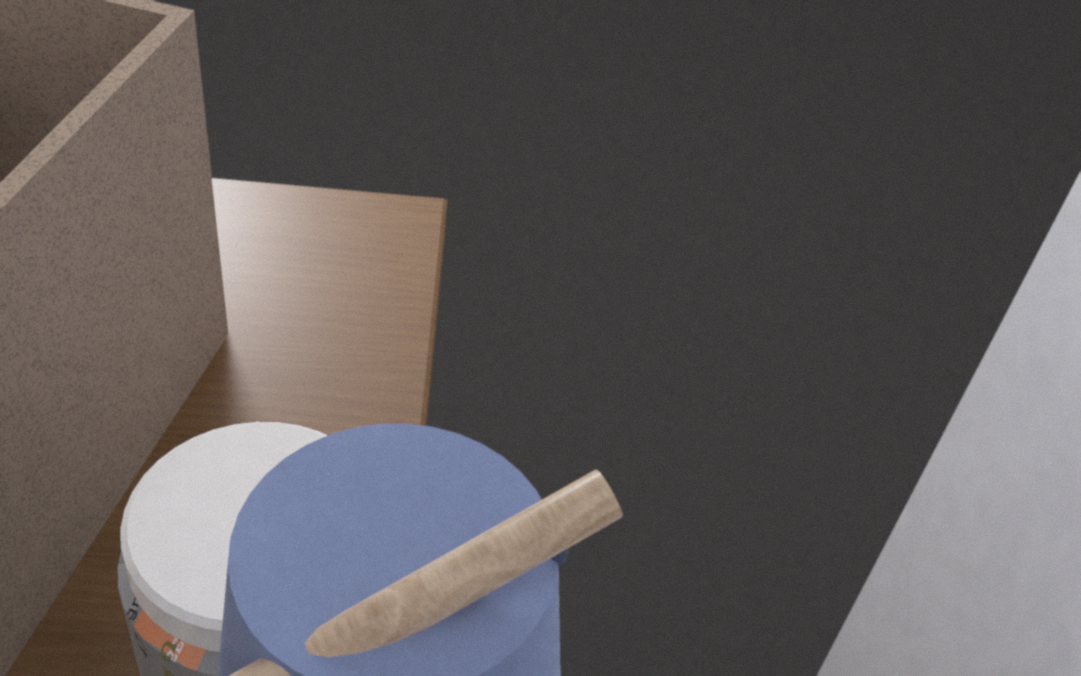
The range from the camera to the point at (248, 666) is 19 centimeters.
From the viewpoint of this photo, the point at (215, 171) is 188 centimeters away.
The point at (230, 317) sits 57 centimeters from the camera.
